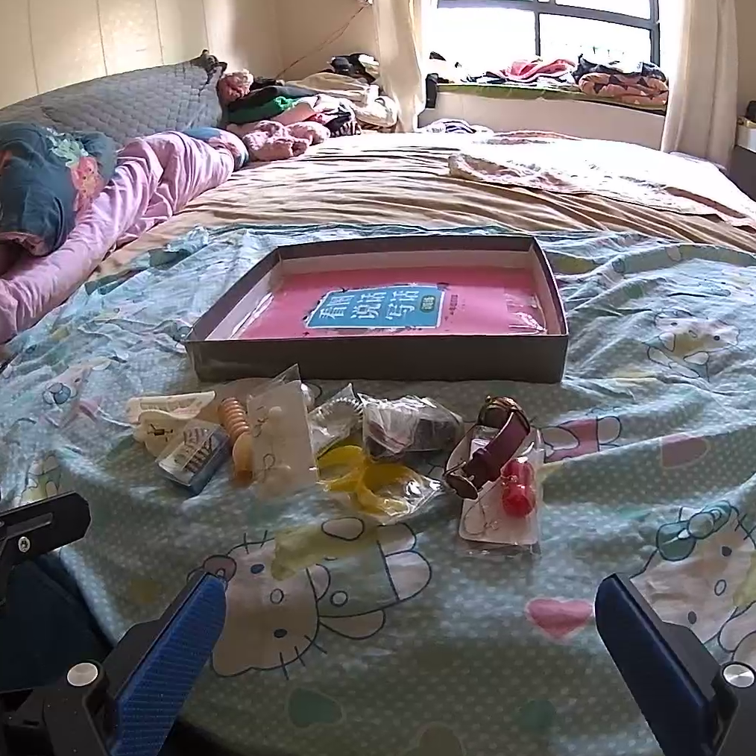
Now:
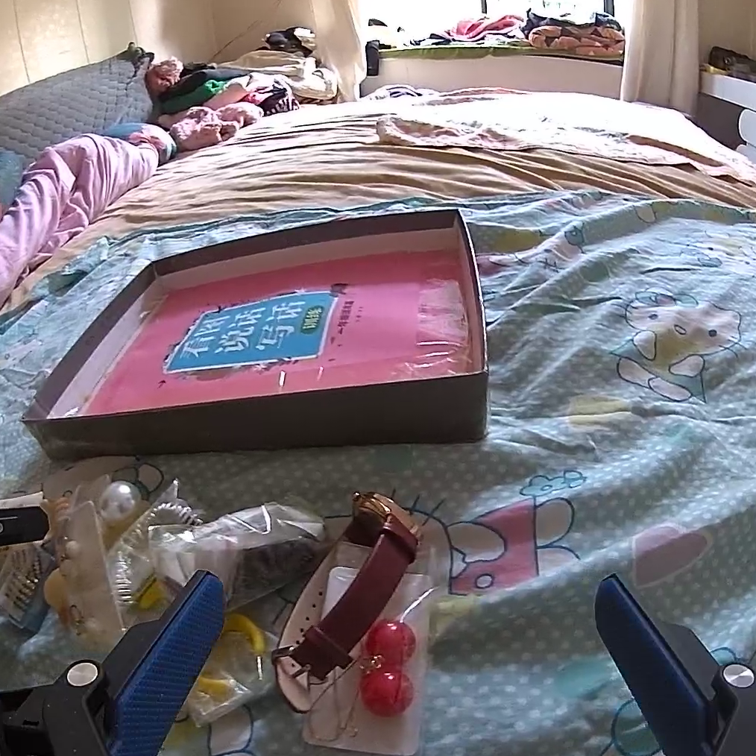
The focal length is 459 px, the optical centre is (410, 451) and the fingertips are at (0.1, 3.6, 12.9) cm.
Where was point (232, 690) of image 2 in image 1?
[405, 506]
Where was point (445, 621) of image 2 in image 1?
[547, 472]
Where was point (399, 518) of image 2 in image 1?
[519, 408]
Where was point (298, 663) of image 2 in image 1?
[466, 474]
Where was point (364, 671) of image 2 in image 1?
[504, 486]
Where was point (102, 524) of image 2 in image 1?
[303, 397]
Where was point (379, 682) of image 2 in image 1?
[514, 491]
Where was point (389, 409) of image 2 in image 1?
[499, 357]
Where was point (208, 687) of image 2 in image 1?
[388, 503]
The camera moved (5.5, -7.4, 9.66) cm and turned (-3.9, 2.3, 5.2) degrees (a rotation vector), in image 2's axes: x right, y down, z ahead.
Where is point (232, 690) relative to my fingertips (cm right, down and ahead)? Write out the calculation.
In image 1: (405, 506)
Lens distortion: too large to triangulate
Depth ~ 14.1 cm
Right of the camera ~ -6.5 cm
Down from the camera ~ 8.7 cm
Offset = (right, down, depth) - fingertips = (-6.5, 8.7, 14.1) - (0.1, 3.6, 12.9) = (-6.6, 5.1, 1.2) cm
Between the fingers? no
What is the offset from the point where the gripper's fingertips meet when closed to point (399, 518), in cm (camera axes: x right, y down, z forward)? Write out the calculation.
In image 1: (519, 408)
Lens distortion: small
Corrected for the turn = (519, 408) rotated by (3.9, -2.3, -5.2) degrees = (495, 368)
Disparity in y = 368 - 518 = -150 px
Pixels from centre = 368 - 451 = -83 px
Depth = (focal length * move down - pixels from centre * move ahead) / disparity = (459 * (-7.4) - (-83) * 9.66) / (-150) = (-3396.6 - (-801.78)) / (-150) = -2594.82 / (-150) = 17.3 cm
Right of the camera = (x - centre x) * depth / focal length = (399 - 410) * 17.3 / 459 = -0.4 cm
Down from the camera = (y - centre y) * depth / focal length = (518 - 451) * 17.3 / 459 = 2.5 cm
Offset = (right, down, depth) - fingertips = (-0.4, 2.5, 17.3) - (0.1, 3.6, 12.9) = (-0.5, -1.1, 4.4) cm
Between the fingers? no
